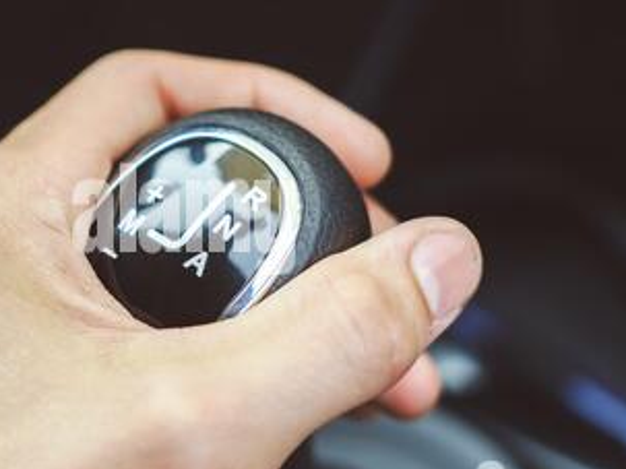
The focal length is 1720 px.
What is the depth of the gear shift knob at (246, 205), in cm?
30.2
